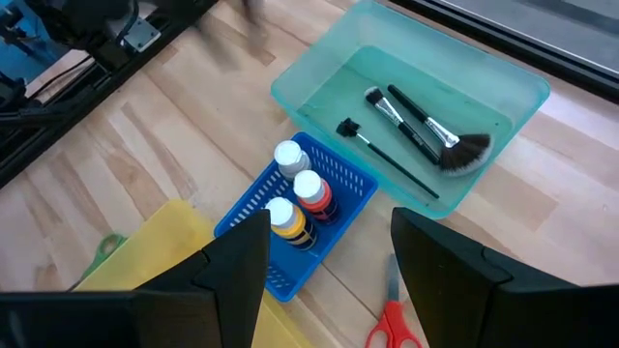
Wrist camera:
**What's the camera's distance to the green tray seen at 503,82? Give it in inches. Just the number.**
13.7

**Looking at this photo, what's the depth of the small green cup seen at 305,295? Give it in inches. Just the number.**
not found

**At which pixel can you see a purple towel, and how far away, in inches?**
not found

